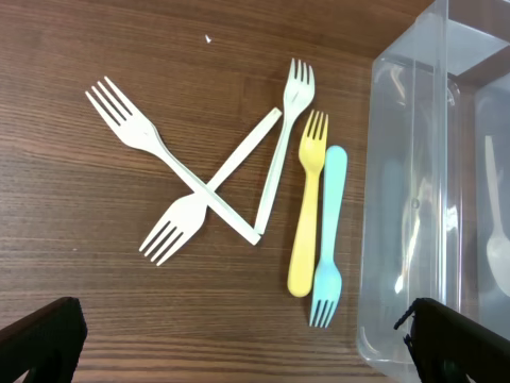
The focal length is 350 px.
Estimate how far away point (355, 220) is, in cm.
31.3
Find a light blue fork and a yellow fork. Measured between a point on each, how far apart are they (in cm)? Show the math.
Light blue fork: at (327, 287), depth ≈ 28.5 cm
Yellow fork: at (313, 139), depth ≈ 30.9 cm
Gap in the image plane ≈ 12.6 cm
Depth gap = 30.9 − 28.5 = 2.4 cm
Total distance = √(gap in the image plane² + depth gap²) = √(12.6² + 2.4²) = 12.8 cm
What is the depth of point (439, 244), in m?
0.22
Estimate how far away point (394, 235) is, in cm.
30.0
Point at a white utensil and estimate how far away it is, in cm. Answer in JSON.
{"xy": [181, 221], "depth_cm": 25.5}
